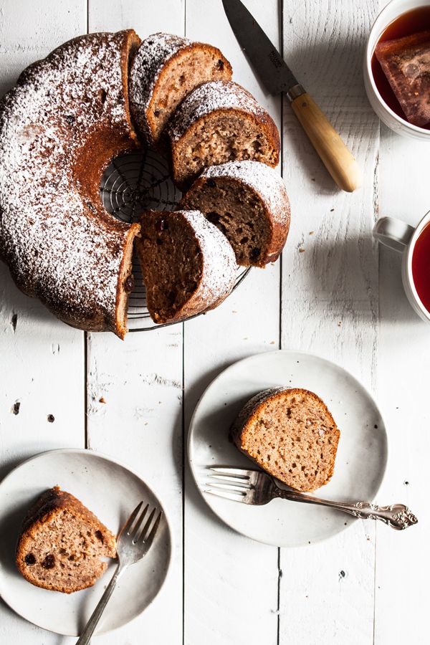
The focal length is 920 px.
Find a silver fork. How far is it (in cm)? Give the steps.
Pixel: (270, 491)
Opposite edges: (210, 478), (416, 521)
Apparent size = sqrt((416 - 210)^2 + (521 - 478)^2) = 210 px
Actual size: about 17.2 cm
Distance from the camera = focal length * actual size / apparent size = 920 * 17.2 / 210 = 75.4 cm
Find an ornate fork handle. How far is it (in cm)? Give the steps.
Pixel: (359, 509)
Opposite edges: (276, 492), (416, 521)
Apparent size = sqrt((416 - 276)^2 + (521 - 492)^2) = 143 px
Actual size: about 11.7 cm
Distance from the camera = focal length * actual size / apparent size = 920 * 11.7 / 143 = 75.3 cm
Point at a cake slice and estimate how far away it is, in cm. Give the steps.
Pixel: (183, 264)
Opposite edges: (171, 212), (194, 314)
Apparent size = sqrt((194 - 171)^2 + (314 - 212)^2) = 105 px
Actual size: about 7.8 cm
Distance from the camera = focal length * actual size / apparent size = 920 * 7.8 / 105 = 68.3 cm
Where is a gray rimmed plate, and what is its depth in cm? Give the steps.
Pixel: (349, 455)
Opposite edges: (206, 392), (373, 497)
Apparent size = sqrt((373 - 206)^2 + (497 - 392)^2) = 197 px
Actual size: about 16.3 cm
Distance from the camera = focal length * actual size / apparent size = 920 * 16.3 / 197 = 76.1 cm
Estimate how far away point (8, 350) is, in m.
0.758
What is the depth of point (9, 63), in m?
0.742
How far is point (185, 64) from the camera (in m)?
0.686
